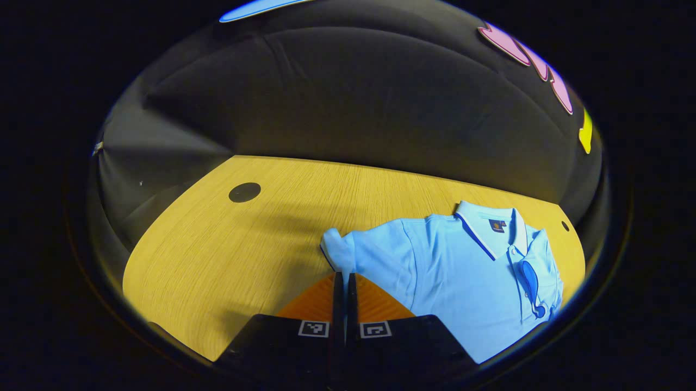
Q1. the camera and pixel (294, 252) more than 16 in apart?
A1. no

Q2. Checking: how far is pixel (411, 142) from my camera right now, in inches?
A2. 9.6

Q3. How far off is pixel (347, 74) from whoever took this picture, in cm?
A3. 16.1

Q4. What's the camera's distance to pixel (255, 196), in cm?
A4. 22.6

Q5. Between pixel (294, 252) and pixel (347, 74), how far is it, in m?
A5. 0.242

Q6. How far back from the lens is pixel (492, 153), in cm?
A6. 22.2

